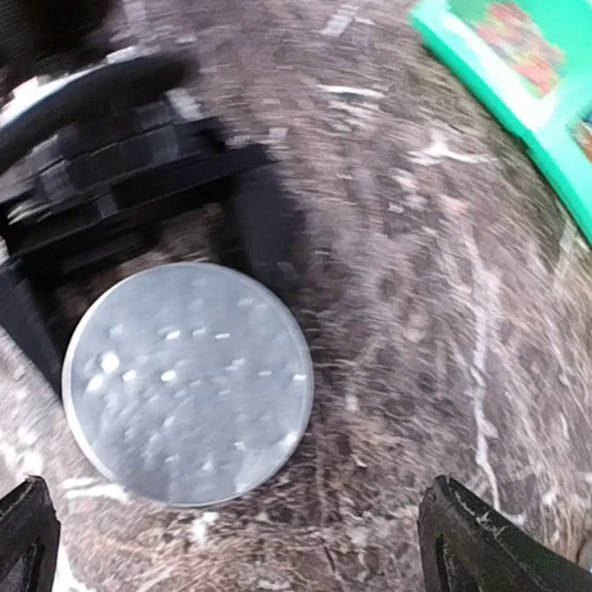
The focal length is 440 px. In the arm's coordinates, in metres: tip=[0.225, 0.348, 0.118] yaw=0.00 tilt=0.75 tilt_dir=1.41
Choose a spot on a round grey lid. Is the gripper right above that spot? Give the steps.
Round grey lid: pixel (188, 364)
Where the gripper would land: (221, 482)
Gap right in the image ~ -0.011 m
Gap up in the image ~ 0.038 m
Image right, in the arm's axes = (cos(yaw), sin(yaw)) = (cos(0.00), sin(0.00)) = (1.000, 0.000)
Image up, in the arm's axes = (-sin(yaw), cos(yaw)) = (0.000, 1.000)
Move = gap right * image right + gap up * image up = -0.011 * (1.000, 0.000) + 0.038 * (0.000, 1.000) = (-0.011, 0.038) m
New position = tip + move = (0.225, 0.348) + (-0.011, 0.038) = (0.214, 0.386) m
Distance to move = sqrt((-0.011)**2 + 0.038**2) = 0.040 m
Lined up (within 0.02 m)? 0.040 >= 0.02, so no
